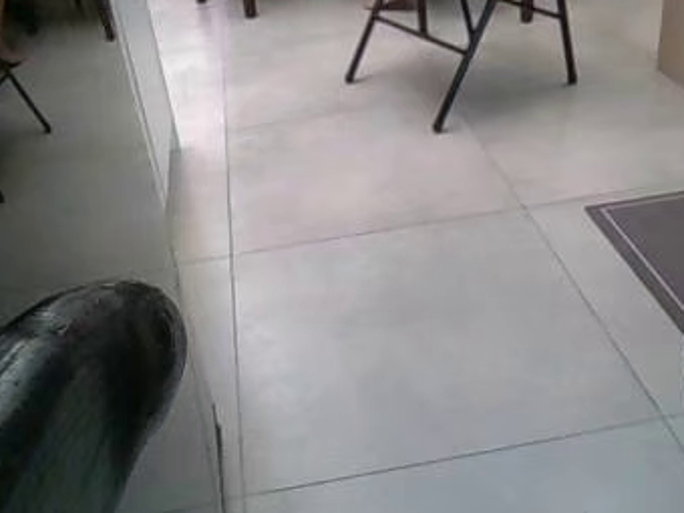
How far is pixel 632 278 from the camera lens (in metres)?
1.368

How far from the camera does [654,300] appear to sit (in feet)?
4.310

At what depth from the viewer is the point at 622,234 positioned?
1.479 metres

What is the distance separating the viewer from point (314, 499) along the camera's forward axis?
1.061m

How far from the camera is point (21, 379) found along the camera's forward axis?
73mm

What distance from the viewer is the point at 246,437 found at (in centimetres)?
116.5

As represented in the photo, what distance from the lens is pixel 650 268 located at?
138.8 cm
